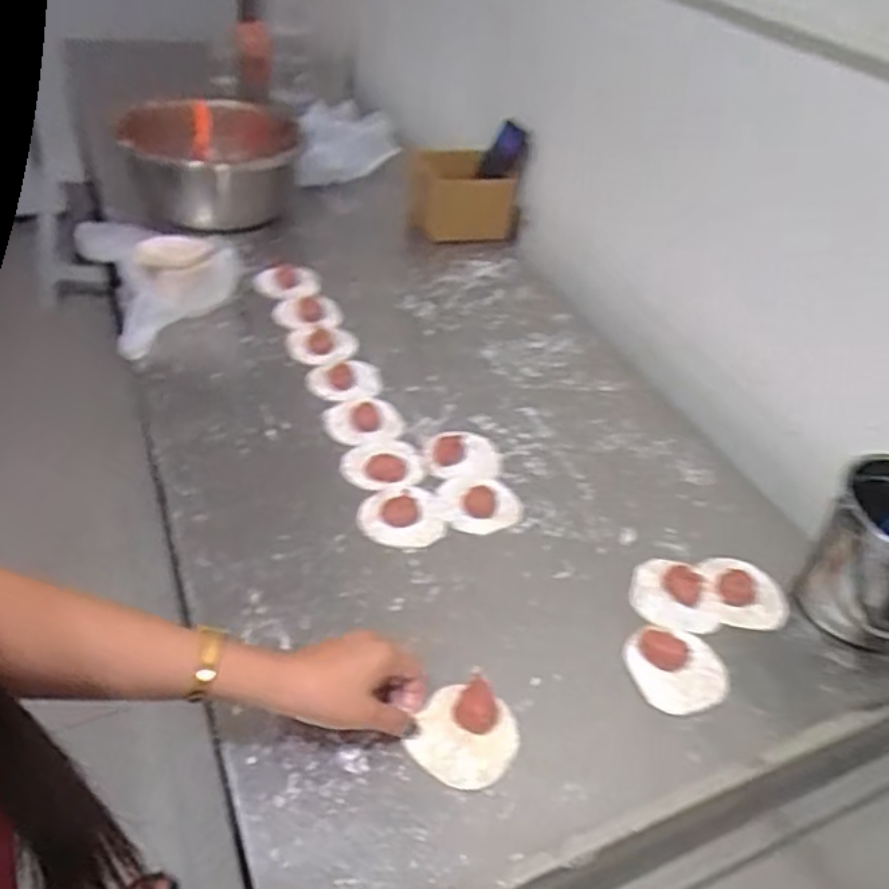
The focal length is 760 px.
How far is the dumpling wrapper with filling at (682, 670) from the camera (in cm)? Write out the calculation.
Opposite edges: (627, 670), (727, 670)
Real size ≈ 8.5 cm
Size in pixels = 727 − 627 = 100 px
Depth = focal length × real size / size in pixels = 760 × 8.5 / 100 = 64.6 cm
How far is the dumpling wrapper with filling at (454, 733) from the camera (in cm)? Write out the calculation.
Opposite edges: (428, 774), (502, 700)
Real size ≈ 8.0 cm
Size in pixels = √((502 − 428)² + (774 − 700)²) = 105 px
Depth = focal length × real size / size in pixels = 760 × 8.0 / 105 = 57.9 cm
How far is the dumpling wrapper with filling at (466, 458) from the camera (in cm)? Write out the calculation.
Opposite edges: (423, 457), (500, 455)
Real size ≈ 8.4 cm
Size in pixels = √((500 − 423)² + (457 − 455)²) = 77 px
Depth = focal length × real size / size in pixels = 760 × 8.4 / 77 = 82.9 cm
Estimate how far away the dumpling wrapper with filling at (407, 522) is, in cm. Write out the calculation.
Opposite edges: (356, 518), (444, 518)
Real size ≈ 8.6 cm
Size in pixels = 444 − 356 = 88 px
Depth = focal length × real size / size in pixels = 760 × 8.6 / 88 = 74.3 cm
